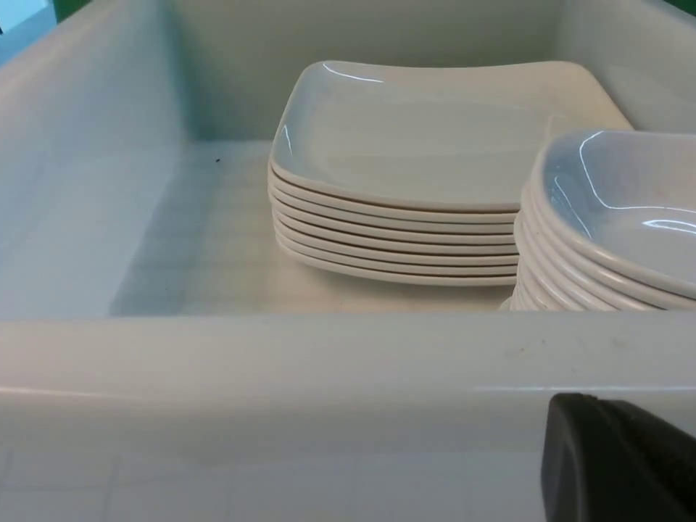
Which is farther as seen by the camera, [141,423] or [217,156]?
[217,156]

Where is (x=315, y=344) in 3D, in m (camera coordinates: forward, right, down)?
(0.146, -0.007, 0.019)

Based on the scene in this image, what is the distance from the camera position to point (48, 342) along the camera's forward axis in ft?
0.487

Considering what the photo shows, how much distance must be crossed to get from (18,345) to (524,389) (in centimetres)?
11.1

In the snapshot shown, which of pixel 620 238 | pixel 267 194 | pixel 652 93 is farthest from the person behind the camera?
pixel 267 194

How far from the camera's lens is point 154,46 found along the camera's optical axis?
1.699 ft

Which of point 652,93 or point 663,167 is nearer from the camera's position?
point 663,167

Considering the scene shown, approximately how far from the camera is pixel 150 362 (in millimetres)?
144

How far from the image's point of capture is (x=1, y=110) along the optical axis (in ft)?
0.968

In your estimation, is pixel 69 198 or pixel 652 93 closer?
pixel 69 198

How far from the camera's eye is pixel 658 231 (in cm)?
27.2

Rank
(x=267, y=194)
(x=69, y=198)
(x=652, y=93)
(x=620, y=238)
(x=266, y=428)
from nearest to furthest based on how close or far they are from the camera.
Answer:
(x=266, y=428), (x=620, y=238), (x=69, y=198), (x=652, y=93), (x=267, y=194)

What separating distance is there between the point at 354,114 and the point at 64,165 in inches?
8.48

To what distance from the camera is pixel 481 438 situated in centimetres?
14.2

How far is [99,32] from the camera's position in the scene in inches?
16.37

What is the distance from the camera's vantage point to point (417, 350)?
144mm

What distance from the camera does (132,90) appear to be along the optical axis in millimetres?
465

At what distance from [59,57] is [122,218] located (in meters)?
0.110

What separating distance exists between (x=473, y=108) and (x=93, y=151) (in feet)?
0.896

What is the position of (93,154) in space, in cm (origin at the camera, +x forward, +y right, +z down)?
(39.3, -15.1, -6.4)

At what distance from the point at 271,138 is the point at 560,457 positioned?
542mm

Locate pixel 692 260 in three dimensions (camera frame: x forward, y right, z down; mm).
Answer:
(254, 133, 0)

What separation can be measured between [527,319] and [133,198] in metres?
0.364
